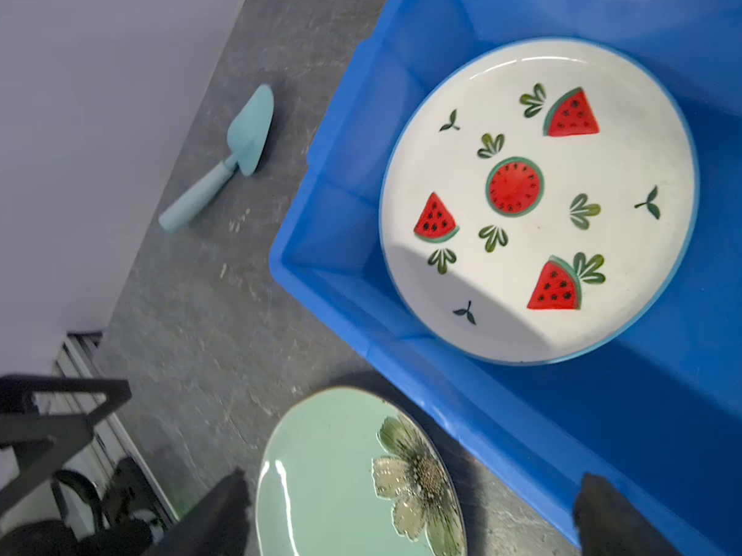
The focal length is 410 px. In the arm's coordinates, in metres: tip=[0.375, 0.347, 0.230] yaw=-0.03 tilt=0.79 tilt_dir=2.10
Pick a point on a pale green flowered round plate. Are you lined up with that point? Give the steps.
Pale green flowered round plate: at (362, 539)
Going straight down, the gripper lands at: (553, 395)
Gap right in the picture ≈ -0.152 m
Gap up in the picture ≈ -0.110 m
Picture right, in the arm's axes = (cos(yaw), sin(yaw)) = (cos(-0.03), sin(-0.03)) = (1.000, -0.030)
Picture up, in the arm's axes = (-sin(yaw), cos(yaw)) = (0.030, 1.000)
Move = gap right × picture right + gap up × picture up = -0.152 × (1.000, -0.030) + (-0.110) × (0.030, 1.000) = (-0.155, -0.105) m
New position = tip + move = (0.375, 0.347) + (-0.155, -0.105) = (0.220, 0.242) m
Distance to move = √((-0.155)² + (-0.105)²) = 0.187 m
Lined up (within 0.02 m)? 0.187 ≥ 0.02, so no
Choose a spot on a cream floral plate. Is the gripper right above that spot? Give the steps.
Cream floral plate: at (541, 194)
Going straight down, the gripper lands at: (553, 395)
Gap right in the picture ≈ 0.004 m
Gap up in the picture ≈ 0.123 m
Picture right, in the arm's axes = (cos(yaw), sin(yaw)) = (cos(-0.03), sin(-0.03)) = (1.000, -0.030)
Picture up, in the arm's axes = (-sin(yaw), cos(yaw)) = (0.030, 1.000)
Move = gap right × picture right + gap up × picture up = 0.004 × (1.000, -0.030) + 0.123 × (0.030, 1.000) = (0.008, 0.123) m
New position = tip + move = (0.375, 0.347) + (0.008, 0.123) = (0.383, 0.470) m
Distance to move = √(0.008² + 0.123²) = 0.123 m
Lined up (within 0.02 m)? 0.123 ≥ 0.02, so no
